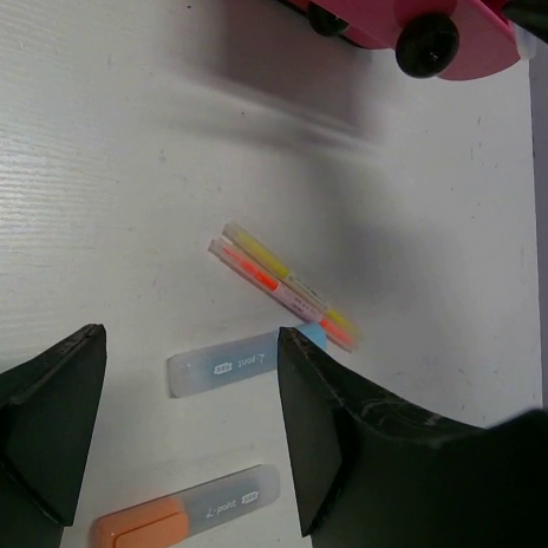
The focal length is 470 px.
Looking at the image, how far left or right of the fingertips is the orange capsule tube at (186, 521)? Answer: left 0.2 inches
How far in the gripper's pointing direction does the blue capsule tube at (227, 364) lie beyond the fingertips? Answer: about 1.9 inches
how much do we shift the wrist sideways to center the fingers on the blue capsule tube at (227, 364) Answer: right 0.7 inches
